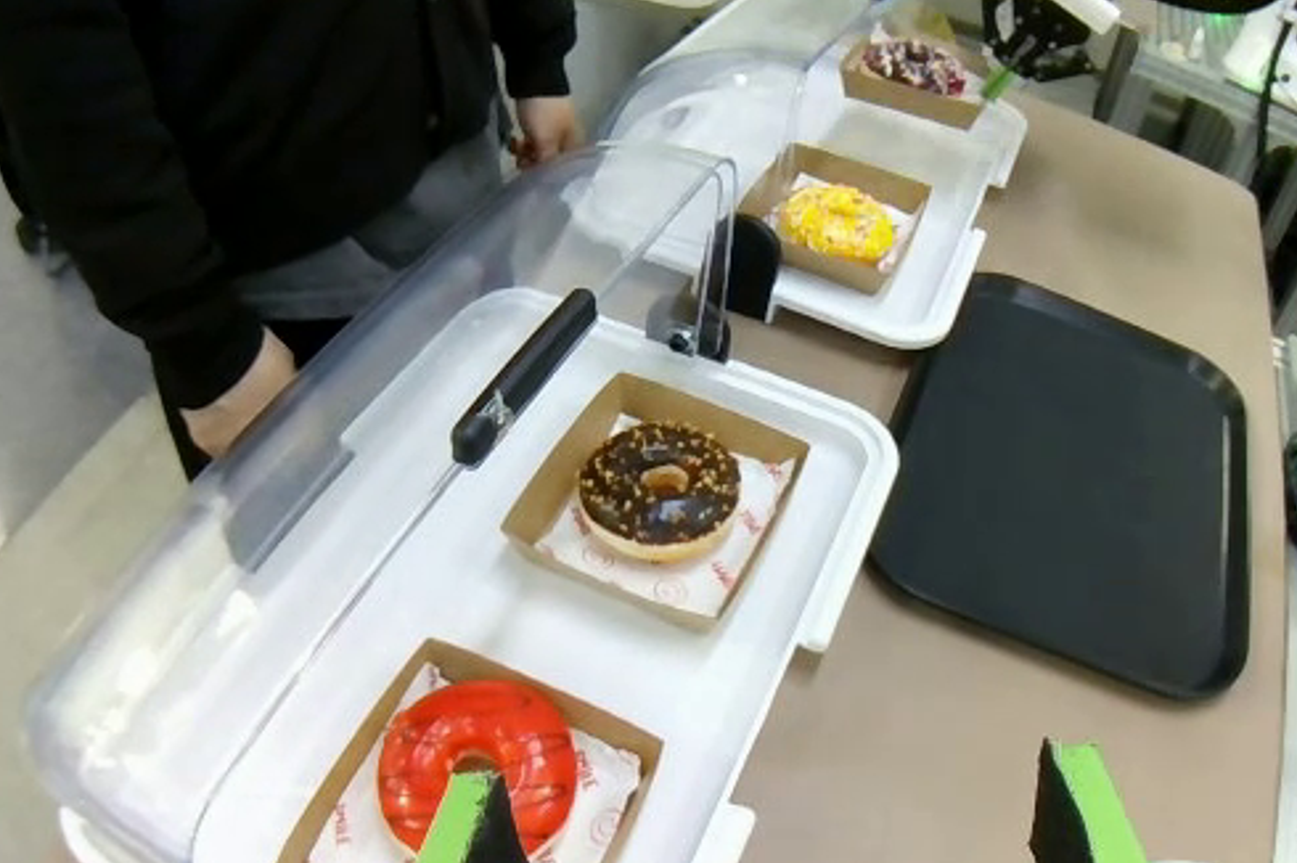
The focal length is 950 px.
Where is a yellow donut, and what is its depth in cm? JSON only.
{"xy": [843, 221], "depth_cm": 70.6}
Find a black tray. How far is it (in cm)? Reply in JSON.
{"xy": [1068, 506], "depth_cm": 60.5}
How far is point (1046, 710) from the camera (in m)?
0.511
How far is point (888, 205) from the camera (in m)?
0.777
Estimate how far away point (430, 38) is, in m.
0.597
